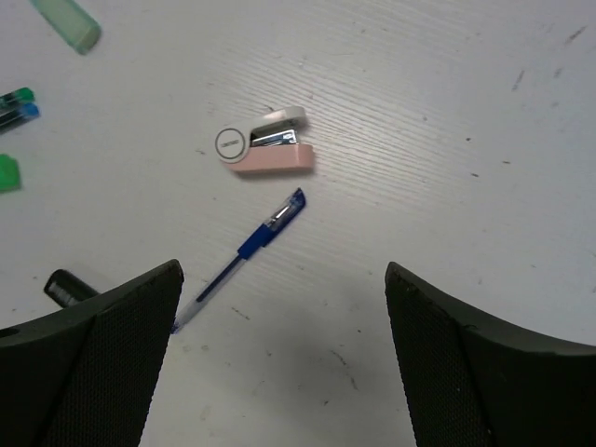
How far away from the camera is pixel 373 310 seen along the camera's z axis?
0.860ft

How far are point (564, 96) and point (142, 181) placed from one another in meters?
0.305

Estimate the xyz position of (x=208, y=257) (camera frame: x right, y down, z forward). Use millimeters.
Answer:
(-69, 22, 278)

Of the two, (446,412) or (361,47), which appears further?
(361,47)

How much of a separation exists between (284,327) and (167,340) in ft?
0.482

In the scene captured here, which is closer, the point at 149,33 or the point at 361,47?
the point at 361,47

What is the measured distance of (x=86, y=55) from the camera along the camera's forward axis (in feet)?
0.937

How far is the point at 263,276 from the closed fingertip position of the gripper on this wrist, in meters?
0.126

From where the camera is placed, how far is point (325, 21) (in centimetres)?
25.8

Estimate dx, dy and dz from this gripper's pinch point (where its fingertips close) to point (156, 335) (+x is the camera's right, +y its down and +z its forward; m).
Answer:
(-0.042, 0.020, -0.026)

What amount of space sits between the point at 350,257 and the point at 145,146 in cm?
17.8

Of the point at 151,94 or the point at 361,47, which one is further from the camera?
the point at 151,94

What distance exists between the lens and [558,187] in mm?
241

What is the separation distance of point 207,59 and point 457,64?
0.180 m

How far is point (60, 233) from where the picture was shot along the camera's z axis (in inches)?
11.63

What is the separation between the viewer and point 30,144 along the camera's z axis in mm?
296

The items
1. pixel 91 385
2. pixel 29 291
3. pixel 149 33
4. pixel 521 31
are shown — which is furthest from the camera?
pixel 29 291

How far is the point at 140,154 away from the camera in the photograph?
0.282 metres

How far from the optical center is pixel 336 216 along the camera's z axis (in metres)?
0.263

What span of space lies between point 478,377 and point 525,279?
8.28 inches

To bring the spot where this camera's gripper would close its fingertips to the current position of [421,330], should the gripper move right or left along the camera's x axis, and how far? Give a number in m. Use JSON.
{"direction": "right", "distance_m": 0.042}

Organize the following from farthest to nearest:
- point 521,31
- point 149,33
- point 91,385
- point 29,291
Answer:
point 29,291, point 149,33, point 521,31, point 91,385

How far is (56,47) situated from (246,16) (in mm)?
158

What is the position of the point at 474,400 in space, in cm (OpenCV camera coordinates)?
(3.6, 3.5, 7.5)

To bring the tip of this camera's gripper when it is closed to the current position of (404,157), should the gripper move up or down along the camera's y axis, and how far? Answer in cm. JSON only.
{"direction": "up", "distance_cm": 6.6}

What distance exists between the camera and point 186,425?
287mm

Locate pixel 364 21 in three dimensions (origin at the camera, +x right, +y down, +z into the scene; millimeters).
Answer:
(47, -146, 254)
